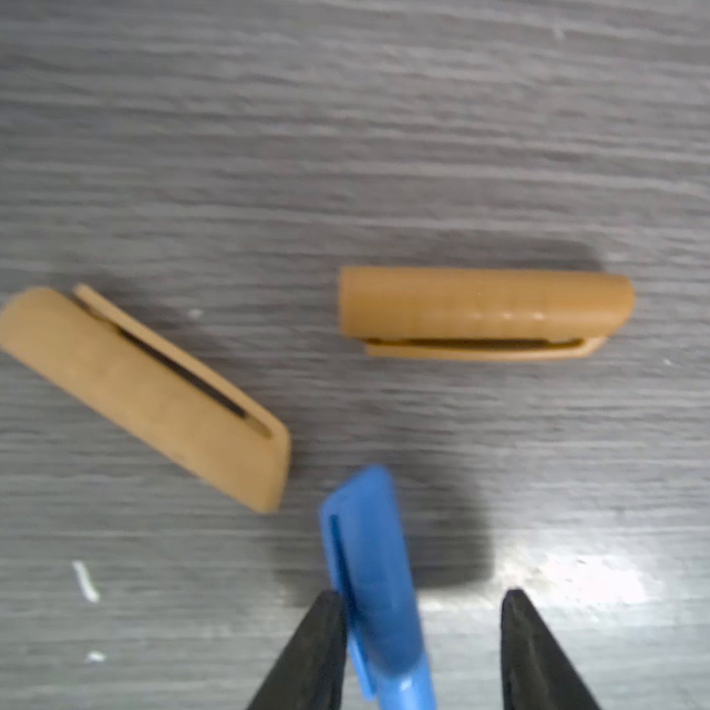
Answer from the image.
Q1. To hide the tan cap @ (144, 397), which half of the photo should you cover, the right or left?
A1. left

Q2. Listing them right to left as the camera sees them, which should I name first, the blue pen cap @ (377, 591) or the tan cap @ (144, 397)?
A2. the blue pen cap

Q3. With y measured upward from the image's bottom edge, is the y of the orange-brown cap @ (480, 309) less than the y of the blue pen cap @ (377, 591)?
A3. no

